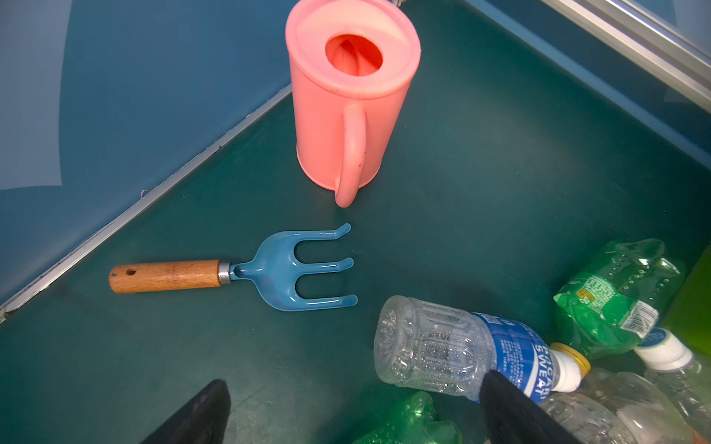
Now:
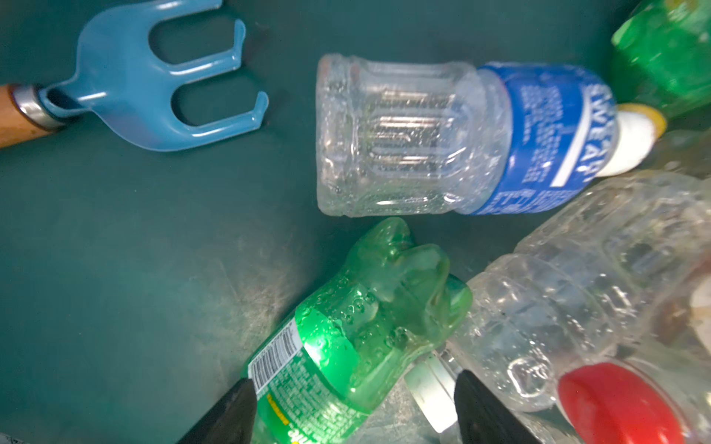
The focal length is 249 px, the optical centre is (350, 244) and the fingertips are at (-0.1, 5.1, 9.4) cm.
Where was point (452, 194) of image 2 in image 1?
[462, 387]
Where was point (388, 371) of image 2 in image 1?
out of view
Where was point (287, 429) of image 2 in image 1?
out of view
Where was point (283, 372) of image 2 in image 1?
out of view
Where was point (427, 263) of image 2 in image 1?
[447, 435]
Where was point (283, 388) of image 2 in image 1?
out of view
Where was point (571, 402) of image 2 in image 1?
out of view
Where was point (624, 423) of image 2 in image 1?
out of view
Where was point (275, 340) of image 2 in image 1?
out of view
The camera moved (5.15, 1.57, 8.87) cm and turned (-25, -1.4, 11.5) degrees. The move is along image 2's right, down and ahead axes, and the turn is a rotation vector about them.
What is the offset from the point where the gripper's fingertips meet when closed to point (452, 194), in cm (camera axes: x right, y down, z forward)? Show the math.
In image 1: (462, 387)
Lens distortion: small, but non-square pixels can throw off triangulation
Estimated depth ~ 10.6 cm
Right of the camera = (x - centre x) * depth / focal length = (452 - 350) * 10.6 / 249 = 4.3 cm
Down from the camera = (y - centre y) * depth / focal length = (194 - 244) * 10.6 / 249 = -2.1 cm
Offset = (right, down, depth) - fingertips = (4.3, -2.1, 10.6) - (-0.1, 5.1, 9.4) = (4.4, -7.2, 1.2) cm
Would the fingertips close on that exact spot? no
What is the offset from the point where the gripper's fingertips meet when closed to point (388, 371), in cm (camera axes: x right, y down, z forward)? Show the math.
In image 1: out of view, so can't triangulate
Estimated depth ~ 10.5 cm
Right of the camera ~ 1.6 cm
Down from the camera ~ 5.0 cm
Offset = (right, down, depth) - fingertips = (1.6, 5.0, 10.5) - (-0.1, 5.1, 9.4) = (1.7, -0.1, 1.1) cm
Would the fingertips close on that exact spot? maybe
